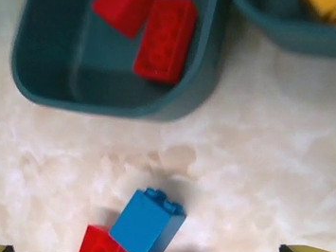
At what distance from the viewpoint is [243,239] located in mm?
256

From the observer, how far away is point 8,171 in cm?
35.0

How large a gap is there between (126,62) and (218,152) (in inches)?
4.50

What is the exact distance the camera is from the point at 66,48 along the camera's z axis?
1.101ft

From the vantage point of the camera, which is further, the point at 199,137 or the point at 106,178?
the point at 106,178

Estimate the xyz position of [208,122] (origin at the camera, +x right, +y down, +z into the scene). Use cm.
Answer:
(3.0, -0.3, 28.5)

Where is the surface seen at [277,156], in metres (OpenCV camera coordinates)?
(0.075, 0.021, 0.260)

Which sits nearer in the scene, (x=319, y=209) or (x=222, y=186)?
(x=319, y=209)

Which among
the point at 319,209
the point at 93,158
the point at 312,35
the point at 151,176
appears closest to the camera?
the point at 312,35

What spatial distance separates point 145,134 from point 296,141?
11.5 centimetres

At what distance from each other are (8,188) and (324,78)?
28.7 cm

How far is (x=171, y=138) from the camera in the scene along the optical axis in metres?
0.293

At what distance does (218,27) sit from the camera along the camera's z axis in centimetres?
25.3

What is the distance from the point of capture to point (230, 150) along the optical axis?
0.274 m

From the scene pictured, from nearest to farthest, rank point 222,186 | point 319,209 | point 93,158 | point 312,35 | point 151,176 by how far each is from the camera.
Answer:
point 312,35 < point 319,209 < point 222,186 < point 151,176 < point 93,158

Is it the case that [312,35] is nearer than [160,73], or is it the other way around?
[312,35]

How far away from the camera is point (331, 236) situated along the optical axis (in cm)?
23.7

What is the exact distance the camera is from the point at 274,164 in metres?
0.260

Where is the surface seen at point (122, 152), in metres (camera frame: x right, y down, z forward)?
(-0.038, 0.021, 0.307)

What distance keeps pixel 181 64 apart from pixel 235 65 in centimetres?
4.1

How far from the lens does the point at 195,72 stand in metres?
0.227

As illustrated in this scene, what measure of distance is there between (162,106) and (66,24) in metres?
0.158

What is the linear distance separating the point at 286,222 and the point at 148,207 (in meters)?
0.091
